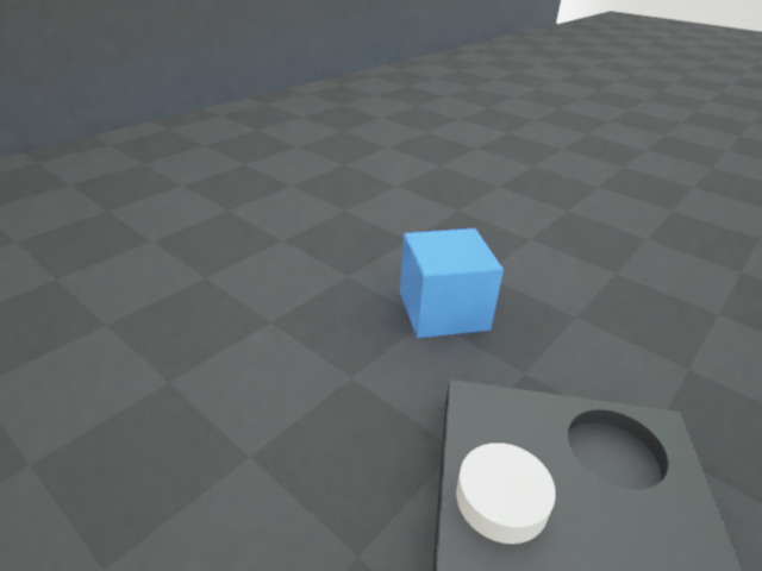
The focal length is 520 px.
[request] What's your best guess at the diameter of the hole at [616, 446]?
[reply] 36 mm
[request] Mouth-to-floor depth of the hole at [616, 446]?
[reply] 8 mm
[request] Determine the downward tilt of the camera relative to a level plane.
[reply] 36°
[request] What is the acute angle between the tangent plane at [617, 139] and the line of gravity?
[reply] 90°
